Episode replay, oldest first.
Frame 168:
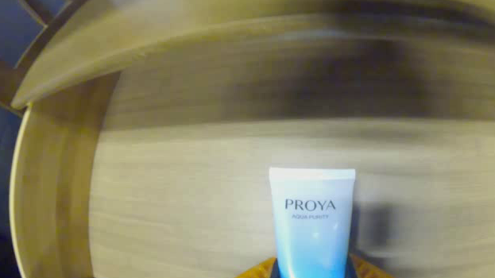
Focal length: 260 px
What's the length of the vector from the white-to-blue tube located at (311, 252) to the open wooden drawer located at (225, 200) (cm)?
9.0 cm.
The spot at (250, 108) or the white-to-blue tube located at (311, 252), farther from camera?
The spot at (250, 108).
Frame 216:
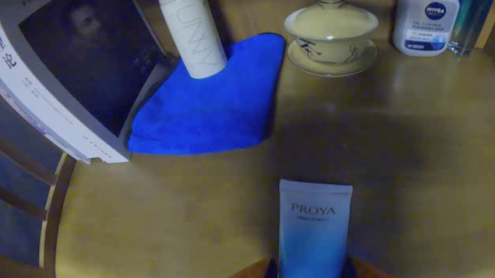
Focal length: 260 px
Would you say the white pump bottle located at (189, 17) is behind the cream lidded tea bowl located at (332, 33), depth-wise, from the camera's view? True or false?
True.
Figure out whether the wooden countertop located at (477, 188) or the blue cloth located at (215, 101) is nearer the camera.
The wooden countertop.
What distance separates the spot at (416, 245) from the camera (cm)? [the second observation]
11.7 cm.
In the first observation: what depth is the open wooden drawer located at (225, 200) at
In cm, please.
18.1 cm.
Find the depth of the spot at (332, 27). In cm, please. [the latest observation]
17.4 cm.
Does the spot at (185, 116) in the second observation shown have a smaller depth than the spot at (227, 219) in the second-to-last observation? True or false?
False.
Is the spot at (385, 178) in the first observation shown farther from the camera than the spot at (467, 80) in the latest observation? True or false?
False.
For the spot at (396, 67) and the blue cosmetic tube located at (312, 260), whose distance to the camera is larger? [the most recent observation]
The spot at (396, 67).
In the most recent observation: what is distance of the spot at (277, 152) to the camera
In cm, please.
18.9 cm.
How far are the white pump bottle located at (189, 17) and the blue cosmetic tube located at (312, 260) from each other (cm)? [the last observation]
23.4 cm.
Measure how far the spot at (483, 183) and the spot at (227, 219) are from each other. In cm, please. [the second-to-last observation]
19.3 cm.
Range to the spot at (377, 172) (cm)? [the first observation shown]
15.4 cm.
